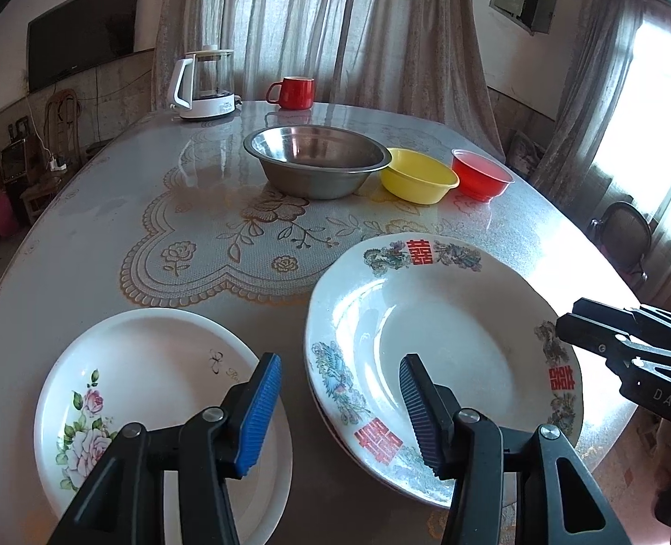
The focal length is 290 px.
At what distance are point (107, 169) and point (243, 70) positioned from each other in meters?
1.501

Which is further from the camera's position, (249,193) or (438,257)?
(249,193)

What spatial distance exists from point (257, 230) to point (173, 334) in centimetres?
13.9

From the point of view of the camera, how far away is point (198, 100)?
0.484m

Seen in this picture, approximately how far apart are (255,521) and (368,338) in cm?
12.5

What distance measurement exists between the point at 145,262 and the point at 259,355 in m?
0.137

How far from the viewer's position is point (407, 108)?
5.240 ft

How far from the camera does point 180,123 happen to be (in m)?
0.515

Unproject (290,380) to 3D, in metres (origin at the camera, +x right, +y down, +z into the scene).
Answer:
(-0.027, 0.065, 0.162)

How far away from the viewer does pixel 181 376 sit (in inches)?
5.58

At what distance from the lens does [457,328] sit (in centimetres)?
20.4

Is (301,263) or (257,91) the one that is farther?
(257,91)

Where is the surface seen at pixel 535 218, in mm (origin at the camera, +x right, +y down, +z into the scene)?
(362, -101, 424)

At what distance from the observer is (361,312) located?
0.586ft

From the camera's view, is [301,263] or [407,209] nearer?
[301,263]

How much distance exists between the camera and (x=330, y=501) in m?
0.113

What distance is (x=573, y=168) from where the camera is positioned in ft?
5.296
